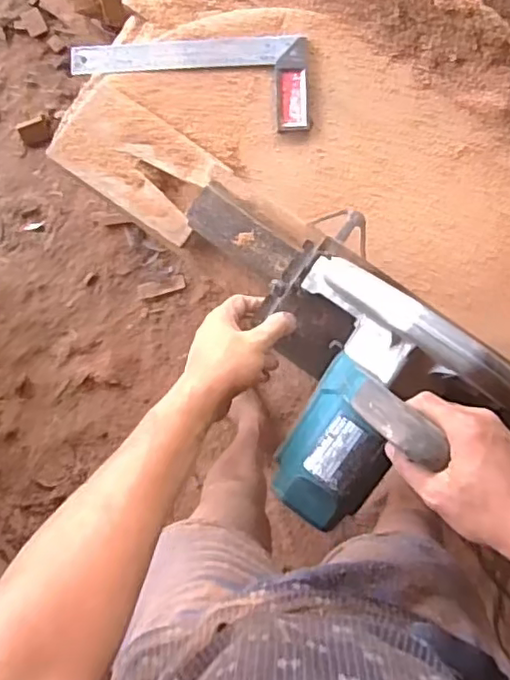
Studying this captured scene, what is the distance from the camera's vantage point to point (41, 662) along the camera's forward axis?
384 mm

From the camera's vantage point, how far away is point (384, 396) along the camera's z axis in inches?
19.54

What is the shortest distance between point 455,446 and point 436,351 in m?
0.07

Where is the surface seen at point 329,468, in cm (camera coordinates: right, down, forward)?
(6.7, 10.9, 56.3)

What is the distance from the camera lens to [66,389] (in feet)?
4.60

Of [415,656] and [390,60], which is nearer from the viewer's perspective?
[415,656]

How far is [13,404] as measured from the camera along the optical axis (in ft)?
4.62

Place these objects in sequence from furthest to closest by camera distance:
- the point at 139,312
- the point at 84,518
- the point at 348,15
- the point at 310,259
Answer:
the point at 139,312
the point at 348,15
the point at 310,259
the point at 84,518

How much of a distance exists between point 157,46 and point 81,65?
4.08 inches

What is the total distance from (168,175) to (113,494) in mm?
404

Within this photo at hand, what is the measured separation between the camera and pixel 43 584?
0.41 m

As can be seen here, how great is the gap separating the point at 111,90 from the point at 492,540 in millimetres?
633

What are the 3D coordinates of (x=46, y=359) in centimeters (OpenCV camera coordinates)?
(-46.6, 3.2, 140.2)

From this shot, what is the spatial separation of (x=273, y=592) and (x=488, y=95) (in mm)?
600

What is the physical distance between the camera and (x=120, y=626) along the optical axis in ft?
1.46

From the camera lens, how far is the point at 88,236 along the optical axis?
136.8cm

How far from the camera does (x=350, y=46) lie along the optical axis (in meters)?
0.71

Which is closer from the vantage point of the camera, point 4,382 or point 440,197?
point 440,197

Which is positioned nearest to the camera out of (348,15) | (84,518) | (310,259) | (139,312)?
(84,518)

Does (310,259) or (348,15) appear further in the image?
(348,15)

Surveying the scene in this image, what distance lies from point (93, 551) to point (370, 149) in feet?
1.76

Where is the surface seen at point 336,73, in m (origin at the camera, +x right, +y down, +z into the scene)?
(0.103, -0.338, 0.715)

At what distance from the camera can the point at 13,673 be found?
1.214ft
